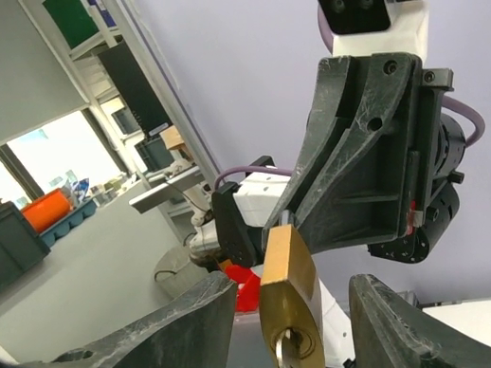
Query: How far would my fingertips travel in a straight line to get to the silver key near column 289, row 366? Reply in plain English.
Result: Around 1.4 inches to the silver key near column 289, row 366.
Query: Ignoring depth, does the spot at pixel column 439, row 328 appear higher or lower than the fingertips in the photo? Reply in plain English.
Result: In the photo, the spot at pixel column 439, row 328 appears lower than the fingertips.
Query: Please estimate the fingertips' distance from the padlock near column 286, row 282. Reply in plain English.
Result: My estimate: 1.1 inches.
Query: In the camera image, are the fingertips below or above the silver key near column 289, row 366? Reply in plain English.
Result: The fingertips appear above the silver key near column 289, row 366 in the camera image.
